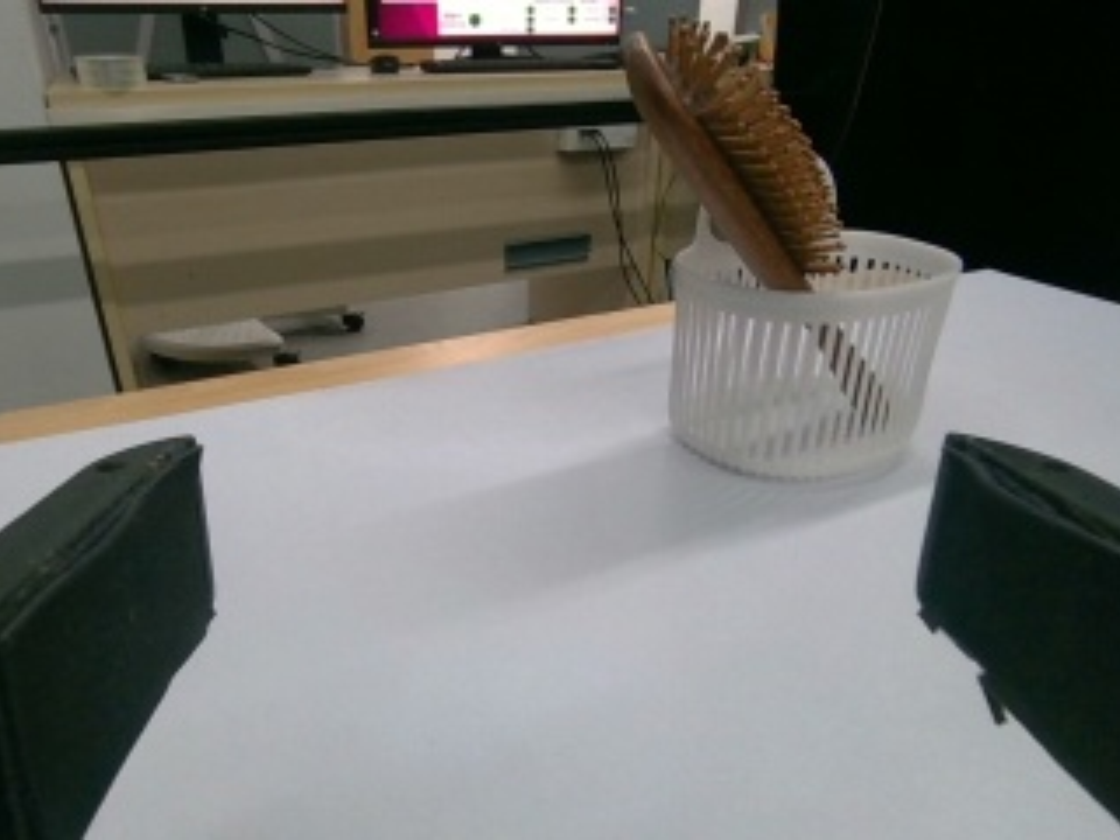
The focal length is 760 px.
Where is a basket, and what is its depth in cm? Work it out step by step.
Pixel: (803, 365)
Endpoints: (675, 339), (929, 366)
Size in the image = sqrt((929 - 675)^2 + (366 - 339)^2) = 255 px
Real size: about 11.4 cm
Depth = focal length * real size / size in the image = 760 * 11.4 / 255 = 34.0 cm
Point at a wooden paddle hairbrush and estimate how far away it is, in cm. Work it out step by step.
Pixel: (729, 134)
Endpoints: (670, 48), (822, 271)
Size in the image = sqrt((822 - 670)^2 + (271 - 48)^2) = 270 px
Real size: about 10.6 cm
Depth = focal length * real size / size in the image = 760 * 10.6 / 270 = 29.8 cm
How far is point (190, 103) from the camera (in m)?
1.25
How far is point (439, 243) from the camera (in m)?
1.58
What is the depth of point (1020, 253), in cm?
136.7
